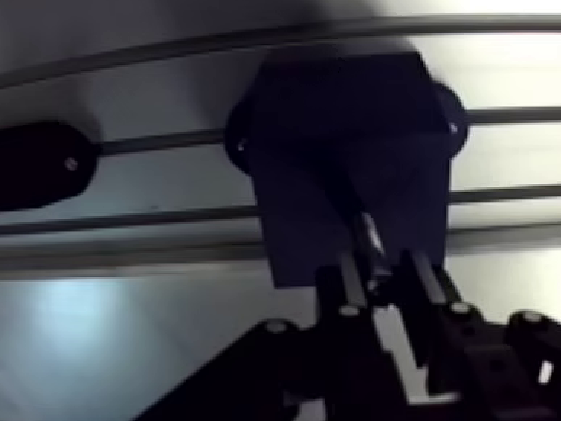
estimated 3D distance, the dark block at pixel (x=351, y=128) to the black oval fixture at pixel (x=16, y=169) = 18.4cm.
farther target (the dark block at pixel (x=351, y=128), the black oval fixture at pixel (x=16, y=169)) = The black oval fixture.
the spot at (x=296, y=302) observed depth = 34.2cm.
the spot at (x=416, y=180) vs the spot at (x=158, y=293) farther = The spot at (x=158, y=293).
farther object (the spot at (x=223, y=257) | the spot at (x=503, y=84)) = The spot at (x=223, y=257).
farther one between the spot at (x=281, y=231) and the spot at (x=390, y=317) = The spot at (x=390, y=317).
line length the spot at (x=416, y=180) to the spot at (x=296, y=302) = 16.2cm.
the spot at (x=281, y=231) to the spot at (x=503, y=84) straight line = 13.1cm.
